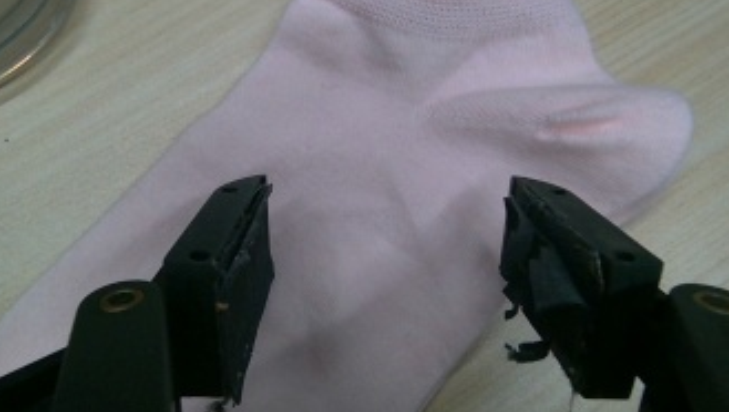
**Quick one: the spot at pixel 191,357 nearer the lens than the spot at pixel 510,40?**
yes

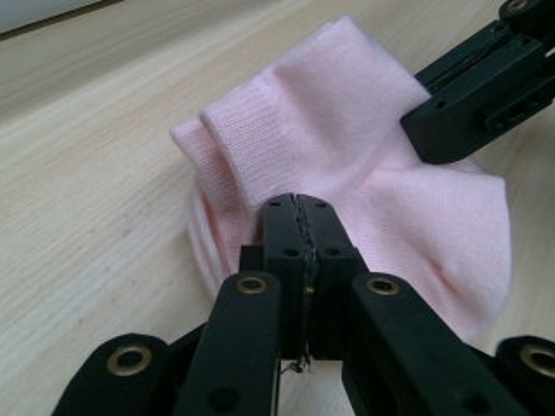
**Quick one: the pink sock near 346,163 nearer the lens than the spot at pixel 458,23?**
yes

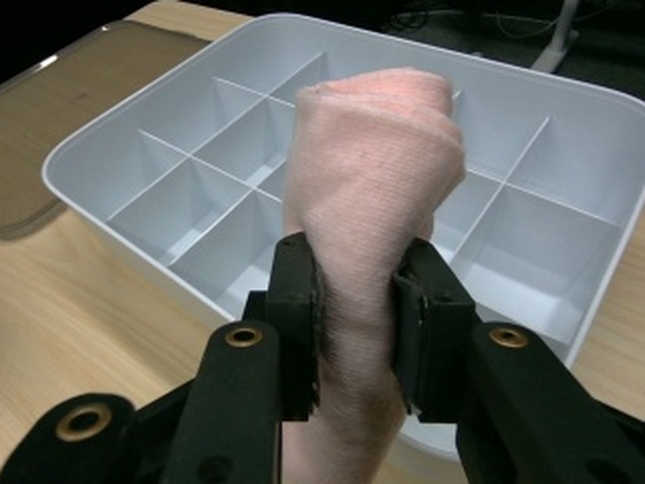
**Quick one: the pink cloth roll near 371,190 nearer the lens than the spot at pixel 492,43?**
yes

